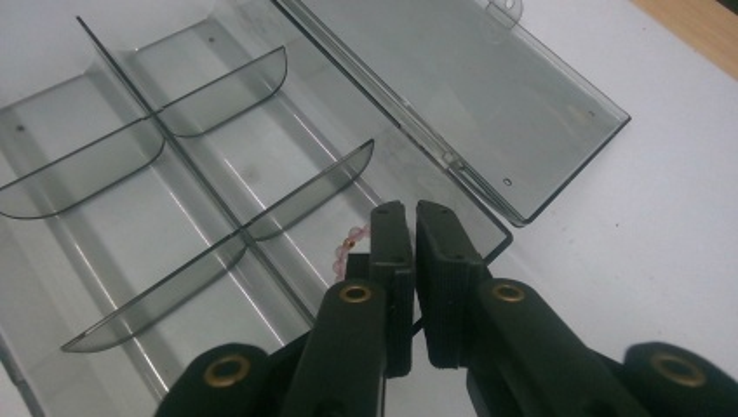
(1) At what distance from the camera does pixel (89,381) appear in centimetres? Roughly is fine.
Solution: around 13 centimeters
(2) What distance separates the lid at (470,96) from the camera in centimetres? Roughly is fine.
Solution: around 19 centimeters
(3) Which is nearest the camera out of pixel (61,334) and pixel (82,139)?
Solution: pixel (61,334)
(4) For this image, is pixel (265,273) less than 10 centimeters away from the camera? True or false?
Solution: false
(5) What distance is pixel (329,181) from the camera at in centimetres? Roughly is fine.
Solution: around 15 centimeters
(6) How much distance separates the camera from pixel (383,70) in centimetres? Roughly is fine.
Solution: around 19 centimeters
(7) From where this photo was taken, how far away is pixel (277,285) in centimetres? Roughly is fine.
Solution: around 14 centimeters
